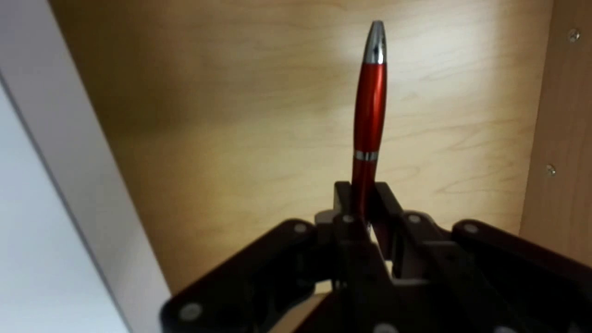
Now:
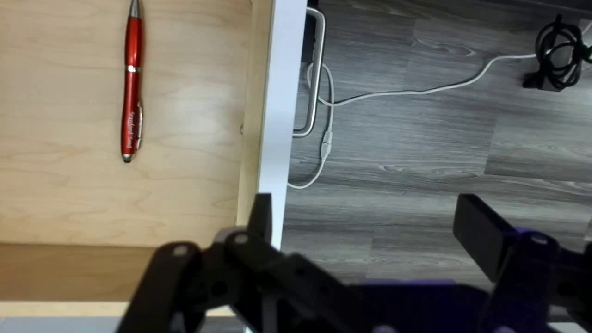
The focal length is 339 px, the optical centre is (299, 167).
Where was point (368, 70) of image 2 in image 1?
out of view
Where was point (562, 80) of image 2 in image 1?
out of view
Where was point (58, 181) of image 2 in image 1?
hidden
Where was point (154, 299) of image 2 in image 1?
on the gripper
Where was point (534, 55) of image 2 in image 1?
out of view
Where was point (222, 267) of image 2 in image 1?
on the gripper
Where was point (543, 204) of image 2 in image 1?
out of view
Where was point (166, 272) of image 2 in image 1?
on the gripper
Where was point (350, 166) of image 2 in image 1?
hidden
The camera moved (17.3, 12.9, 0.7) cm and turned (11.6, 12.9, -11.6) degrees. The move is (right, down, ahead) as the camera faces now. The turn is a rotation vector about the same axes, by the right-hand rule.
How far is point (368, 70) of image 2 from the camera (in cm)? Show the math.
In image 1: out of view, so can't triangulate
Depth ≈ 103.7 cm
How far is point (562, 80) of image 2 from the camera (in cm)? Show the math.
In image 1: out of view, so can't triangulate
Depth ≈ 113.8 cm
